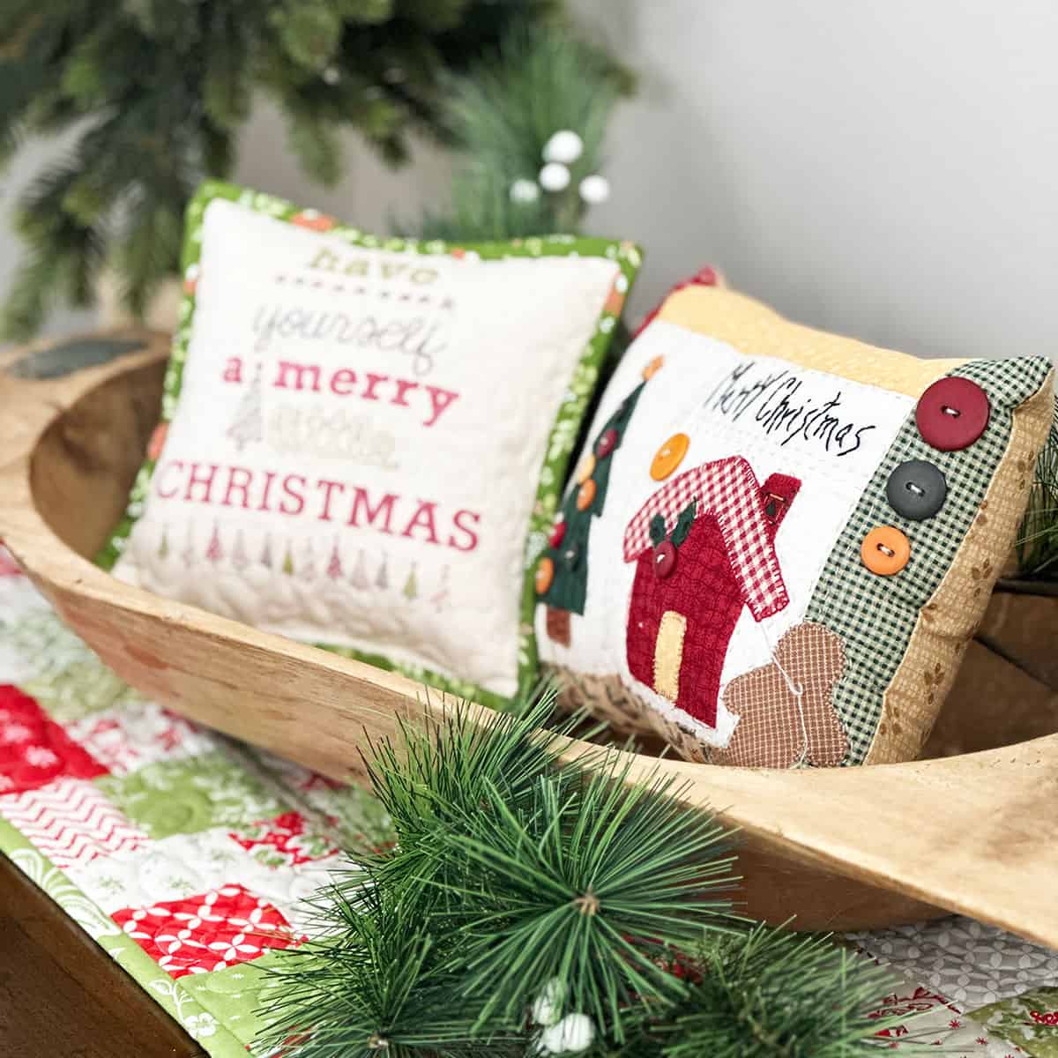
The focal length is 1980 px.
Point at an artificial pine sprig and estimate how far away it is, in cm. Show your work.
Location: (587, 893)
Edge pixels: (460, 937), (729, 846)
Size in pixels = √((729 − 460)² + (937 − 846)²) = 284 px
Real size ≈ 11.0 cm
Distance from the camera = focal length × real size ÷ size in pixels = 1980 × 11.0 ÷ 284 = 76.7 cm
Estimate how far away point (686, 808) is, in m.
0.80
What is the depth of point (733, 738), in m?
0.89
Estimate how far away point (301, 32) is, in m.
1.12
